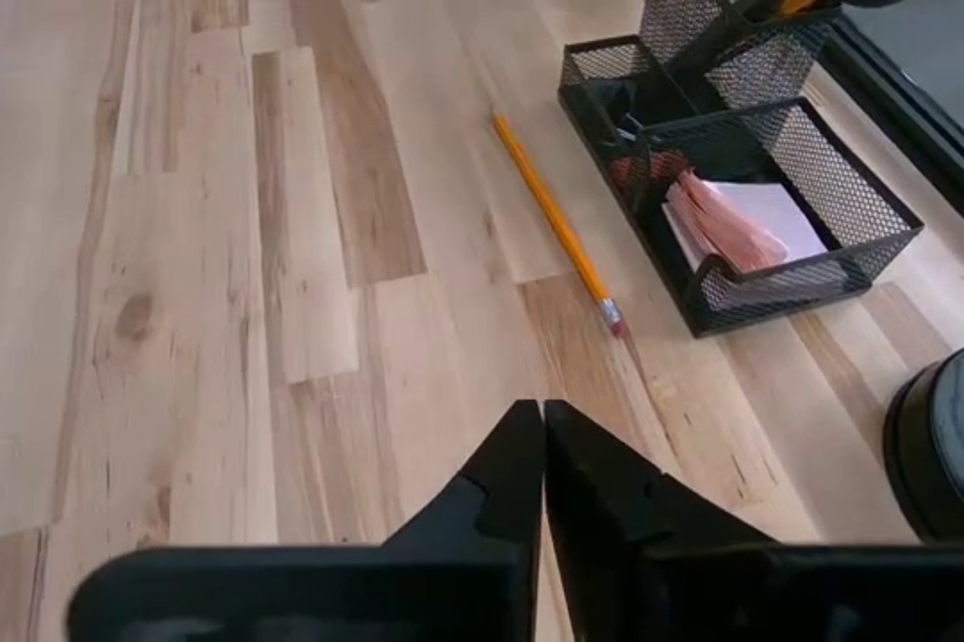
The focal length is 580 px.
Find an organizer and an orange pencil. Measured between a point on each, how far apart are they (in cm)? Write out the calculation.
Organizer: at (770, 143), depth ≈ 34.3 cm
Orange pencil: at (556, 216), depth ≈ 33.1 cm
Gap in the image plane ≈ 13.7 cm
Depth gap = 34.3 - 33.1 = 1.2 cm
Total distance = √(gap in the image plane² + depth gap²) = √(13.7² + 1.2²) = 13.8 cm
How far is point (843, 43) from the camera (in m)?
0.407
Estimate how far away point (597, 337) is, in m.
0.292
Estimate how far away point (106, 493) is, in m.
0.245
